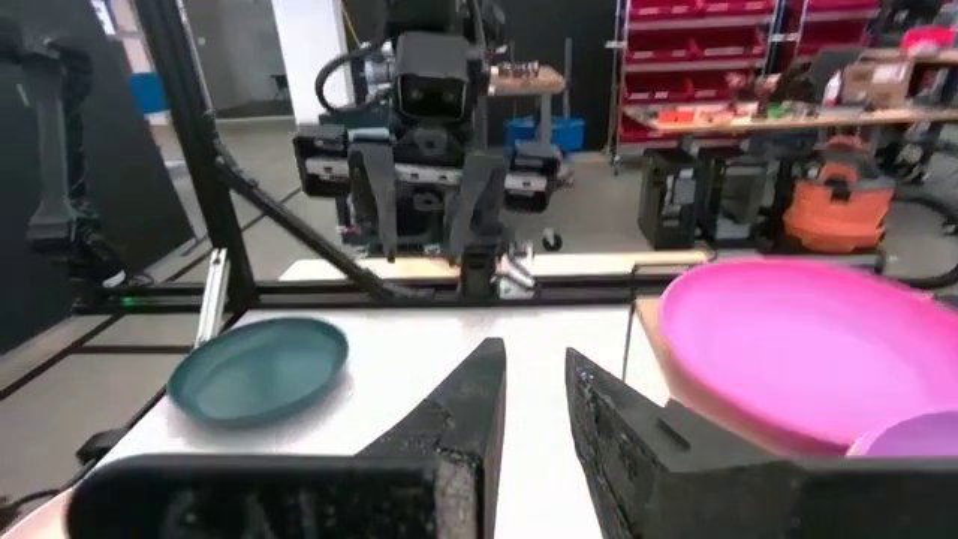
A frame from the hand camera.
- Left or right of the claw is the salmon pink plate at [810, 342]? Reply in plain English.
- I'd say right.
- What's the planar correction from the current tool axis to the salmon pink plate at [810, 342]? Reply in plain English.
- It's 0.228 metres to the right and 0.114 metres down.
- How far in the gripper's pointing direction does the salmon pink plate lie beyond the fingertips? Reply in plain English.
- Approx. 0.212 metres.
